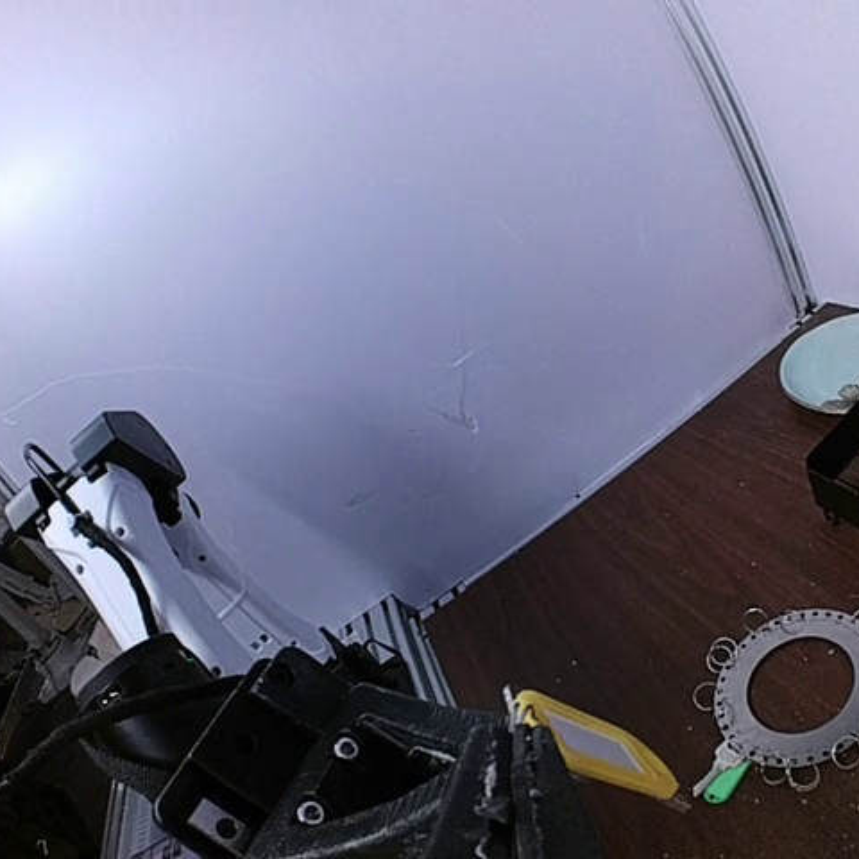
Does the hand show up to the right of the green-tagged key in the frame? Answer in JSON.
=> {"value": false}
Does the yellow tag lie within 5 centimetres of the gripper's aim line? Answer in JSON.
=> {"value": true}
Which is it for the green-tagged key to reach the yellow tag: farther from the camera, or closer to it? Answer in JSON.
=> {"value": "closer"}
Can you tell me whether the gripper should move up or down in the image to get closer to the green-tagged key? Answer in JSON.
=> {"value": "down"}
